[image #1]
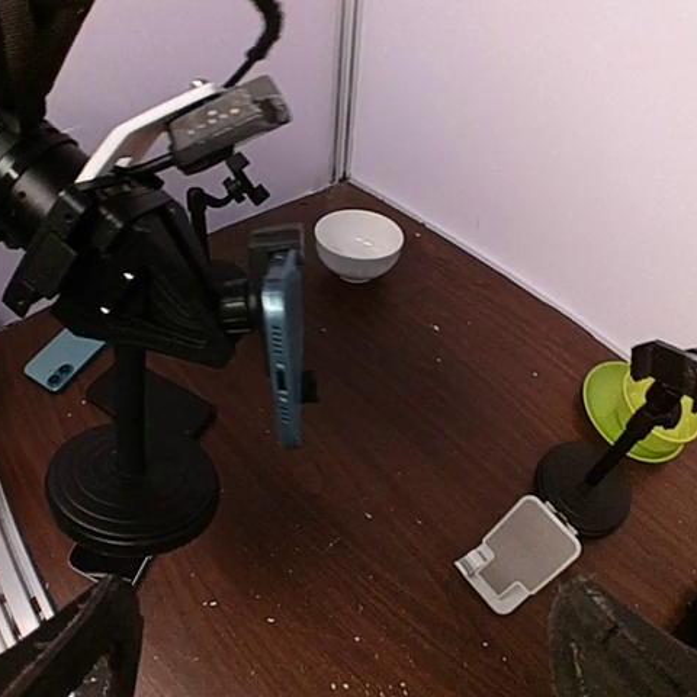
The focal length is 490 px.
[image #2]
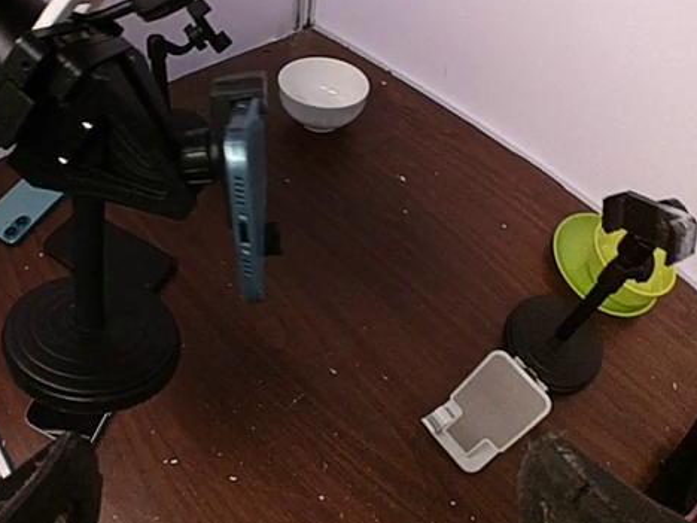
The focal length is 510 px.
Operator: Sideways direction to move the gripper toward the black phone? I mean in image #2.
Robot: left
